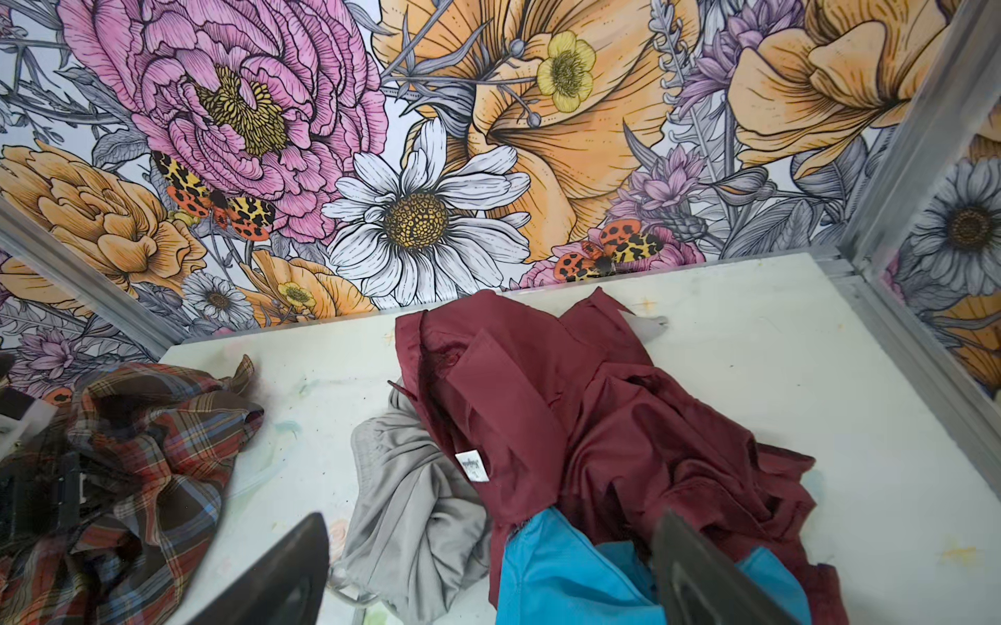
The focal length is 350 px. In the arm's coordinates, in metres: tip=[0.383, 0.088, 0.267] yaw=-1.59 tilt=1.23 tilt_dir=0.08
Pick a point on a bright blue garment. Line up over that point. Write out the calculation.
Bright blue garment: at (563, 579)
Going straight down, the gripper lands at: (555, 606)
Offset right in the image ≈ 0.006 m
Offset up in the image ≈ 0.013 m
Image right, in the arm's axes = (cos(yaw), sin(yaw)) = (cos(-1.59), sin(-1.59)) = (-0.019, -1.000)
Image up, in the arm's axes = (-sin(yaw), cos(yaw)) = (1.000, -0.019)
Move = offset right · image right + offset up · image up = 0.006 · (-0.019, -1.000) + 0.013 · (1.000, -0.019) = (0.013, -0.006) m
New position = tip + move = (0.383, 0.088) + (0.013, -0.006) = (0.396, 0.082) m
Length of the move = √(0.013² + (-0.006)²) = 0.014 m
Lined up before moving (within 0.02 m)? 0.014 < 0.02, so yes
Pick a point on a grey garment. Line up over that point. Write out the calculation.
Grey garment: at (411, 504)
Going straight down, the gripper lands at: (555, 606)
Offset right in the image ≈ -0.123 m
Offset up in the image ≈ 0.079 m
Image right, in the arm's axes = (cos(yaw), sin(yaw)) = (cos(-1.59), sin(-1.59)) = (-0.019, -1.000)
Image up, in the arm's axes = (-sin(yaw), cos(yaw)) = (1.000, -0.019)
Move = offset right · image right + offset up · image up = -0.123 · (-0.019, -1.000) + 0.079 · (1.000, -0.019) = (0.081, 0.121) m
New position = tip + move = (0.383, 0.088) + (0.081, 0.121) = (0.464, 0.209) m
Length of the move = √(0.081² + 0.121²) = 0.146 m
Lined up before moving (within 0.02 m)? 0.146 ≥ 0.02, so no
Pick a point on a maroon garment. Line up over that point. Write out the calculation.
Maroon garment: at (568, 411)
Going straight down, the gripper lands at: (555, 606)
Offset right in the image ≈ 0.025 m
Offset up in the image ≈ 0.125 m
Image right, in the arm's axes = (cos(yaw), sin(yaw)) = (cos(-1.59), sin(-1.59)) = (-0.019, -1.000)
Image up, in the arm's axes = (-sin(yaw), cos(yaw)) = (1.000, -0.019)
Move = offset right · image right + offset up · image up = 0.025 · (-0.019, -1.000) + 0.125 · (1.000, -0.019) = (0.125, -0.027) m
New position = tip + move = (0.383, 0.088) + (0.125, -0.027) = (0.508, 0.061) m
Length of the move = √(0.125² + (-0.027)²) = 0.128 m
Lined up before moving (within 0.02 m)? 0.128 ≥ 0.02, so no
